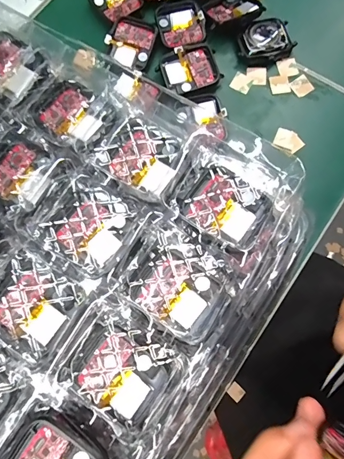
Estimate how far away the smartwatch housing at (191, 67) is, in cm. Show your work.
Opposite edges: (163, 81), (215, 60)
Physical size ≈ 4.4 cm
Size in pixels = √((215 − 163)² + (81 − 60)²) = 56 px
Focal length ≈ 350 px
Depth = focal length × physical size / size in pixels = 350 × 4.4 / 56 = 27.5 cm
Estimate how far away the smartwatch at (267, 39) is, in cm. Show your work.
Opposite edges: (237, 42), (297, 42)
Physical size ≈ 4.9 cm
Size in pixels = 297 − 237 = 60 px
Depth = focal length × physical size / size in pixels = 350 × 4.9 / 60 = 28.6 cm
